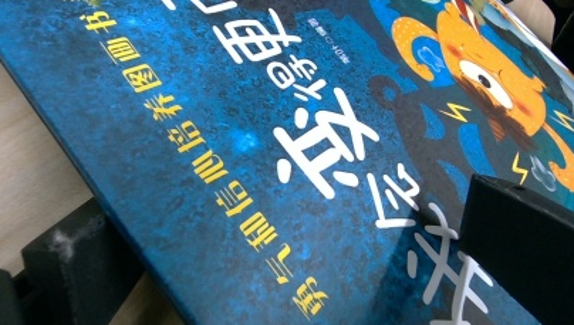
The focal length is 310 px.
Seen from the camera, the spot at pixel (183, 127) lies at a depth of 0.075 m.
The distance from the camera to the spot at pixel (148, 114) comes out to 0.073 m.
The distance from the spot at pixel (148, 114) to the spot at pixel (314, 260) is 0.053 m.
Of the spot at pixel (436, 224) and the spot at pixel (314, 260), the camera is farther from the spot at pixel (436, 224).
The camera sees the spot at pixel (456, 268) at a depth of 0.091 m.
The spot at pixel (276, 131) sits 0.086 m from the camera.
